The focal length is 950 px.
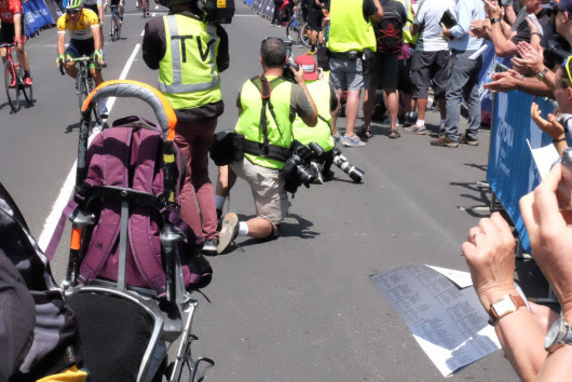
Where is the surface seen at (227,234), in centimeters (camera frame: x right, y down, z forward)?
(-45, 33, 720)

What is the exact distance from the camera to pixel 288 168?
7.28 m

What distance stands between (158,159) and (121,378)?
125cm

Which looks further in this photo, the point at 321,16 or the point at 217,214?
the point at 321,16

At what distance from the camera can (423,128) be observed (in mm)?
12761

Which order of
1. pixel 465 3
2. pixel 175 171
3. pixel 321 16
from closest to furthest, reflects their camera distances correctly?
pixel 175 171, pixel 465 3, pixel 321 16

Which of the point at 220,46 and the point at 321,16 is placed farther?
the point at 321,16

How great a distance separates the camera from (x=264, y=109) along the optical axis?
738 centimetres

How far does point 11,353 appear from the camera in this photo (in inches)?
82.1

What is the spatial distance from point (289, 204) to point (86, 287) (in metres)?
4.55

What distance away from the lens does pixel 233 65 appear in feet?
67.0

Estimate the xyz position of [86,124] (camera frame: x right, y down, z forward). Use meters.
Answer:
(-0.85, -0.28, 4.00)

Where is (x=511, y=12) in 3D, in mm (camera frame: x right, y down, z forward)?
(2959, -2364, 12925)

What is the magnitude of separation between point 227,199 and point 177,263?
443cm

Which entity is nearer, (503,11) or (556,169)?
(556,169)

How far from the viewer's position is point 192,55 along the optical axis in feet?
23.1

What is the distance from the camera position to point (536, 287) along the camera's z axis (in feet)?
21.5

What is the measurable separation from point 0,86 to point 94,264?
48.9 ft

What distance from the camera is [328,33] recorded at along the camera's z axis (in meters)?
11.8

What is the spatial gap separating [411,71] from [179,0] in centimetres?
598

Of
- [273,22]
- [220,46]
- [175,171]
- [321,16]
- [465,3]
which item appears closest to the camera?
[175,171]

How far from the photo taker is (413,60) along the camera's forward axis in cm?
1231

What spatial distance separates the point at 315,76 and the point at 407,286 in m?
6.17
